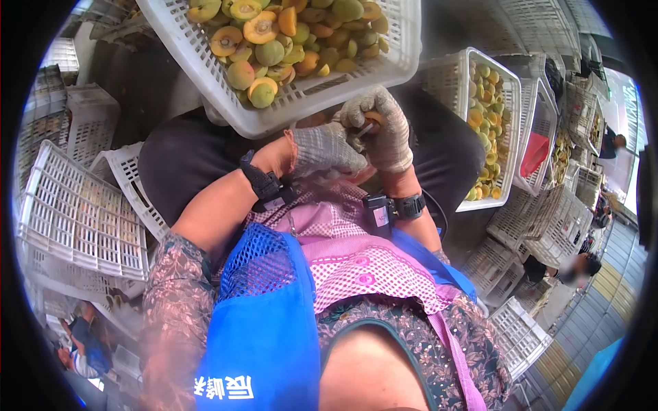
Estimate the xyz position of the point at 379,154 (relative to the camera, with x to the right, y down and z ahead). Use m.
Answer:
(0.065, -0.061, 0.286)

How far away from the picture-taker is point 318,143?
25.7 centimetres

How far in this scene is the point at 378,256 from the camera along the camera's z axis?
208 mm

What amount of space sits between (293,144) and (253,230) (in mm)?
114

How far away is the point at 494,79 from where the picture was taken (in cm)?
48.6

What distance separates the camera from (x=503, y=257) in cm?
93.2

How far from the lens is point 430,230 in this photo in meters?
0.313

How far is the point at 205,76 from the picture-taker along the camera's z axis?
0.728 feet

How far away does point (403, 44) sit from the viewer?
30.4 centimetres

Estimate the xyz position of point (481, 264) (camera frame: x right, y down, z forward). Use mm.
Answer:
(952, 426, 1056)

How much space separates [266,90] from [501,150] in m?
0.829

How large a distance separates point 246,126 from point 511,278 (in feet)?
5.326

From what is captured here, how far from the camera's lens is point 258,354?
0.125m

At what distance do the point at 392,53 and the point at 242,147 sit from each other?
352mm

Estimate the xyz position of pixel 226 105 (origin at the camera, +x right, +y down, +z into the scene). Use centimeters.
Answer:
(-16.8, -14.7, 28.0)

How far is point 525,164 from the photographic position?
1.939ft
